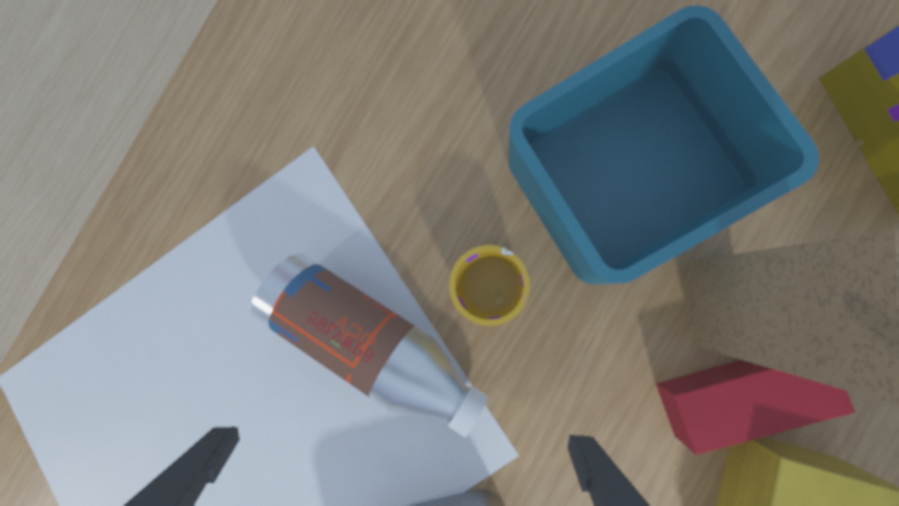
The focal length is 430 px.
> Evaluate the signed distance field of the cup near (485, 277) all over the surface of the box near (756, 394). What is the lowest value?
10.6 cm.
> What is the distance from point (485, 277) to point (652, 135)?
15.6 cm.
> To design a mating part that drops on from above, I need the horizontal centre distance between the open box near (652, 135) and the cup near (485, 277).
12.7 cm.
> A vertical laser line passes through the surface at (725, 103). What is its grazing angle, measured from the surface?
0°.
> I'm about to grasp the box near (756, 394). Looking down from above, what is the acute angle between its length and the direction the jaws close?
19°.
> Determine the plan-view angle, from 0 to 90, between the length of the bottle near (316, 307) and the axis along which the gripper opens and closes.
30°.
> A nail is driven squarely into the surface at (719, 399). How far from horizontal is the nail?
90°.
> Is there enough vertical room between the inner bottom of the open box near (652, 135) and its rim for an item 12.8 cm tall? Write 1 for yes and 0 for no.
0
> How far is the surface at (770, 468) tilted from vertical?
0°.
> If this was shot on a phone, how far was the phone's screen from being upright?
81°.
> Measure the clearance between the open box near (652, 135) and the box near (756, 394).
7.6 cm.
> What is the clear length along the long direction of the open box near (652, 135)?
12.3 cm.
